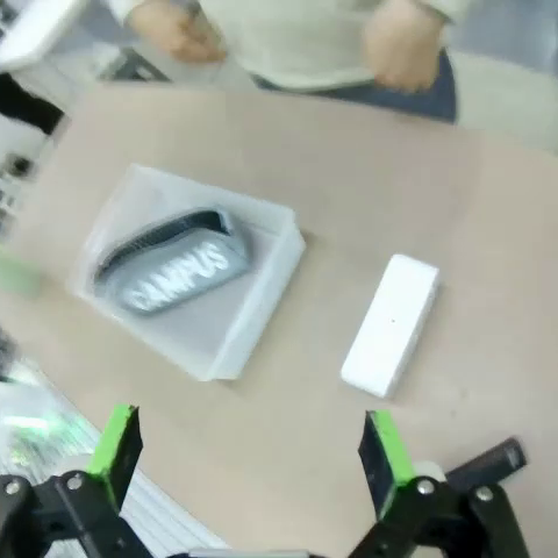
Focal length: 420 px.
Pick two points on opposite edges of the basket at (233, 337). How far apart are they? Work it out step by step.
Physical span ≈ 21.3 cm
Edge pixels: (144, 342), (224, 189)
Span in pixels = √((224 − 144)² + (342 − 189)²) = 173 px
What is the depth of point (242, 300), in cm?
54.2
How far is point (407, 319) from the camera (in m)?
0.363
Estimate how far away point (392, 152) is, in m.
0.500
